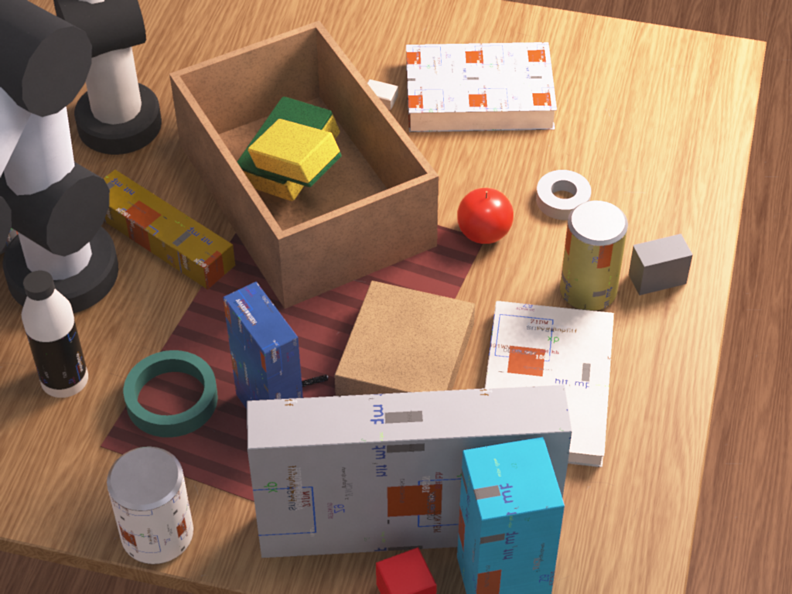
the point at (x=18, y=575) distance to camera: 266 centimetres
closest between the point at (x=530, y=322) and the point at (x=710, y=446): the point at (x=530, y=322)
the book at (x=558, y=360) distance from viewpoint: 176 centimetres
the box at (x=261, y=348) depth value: 159 centimetres
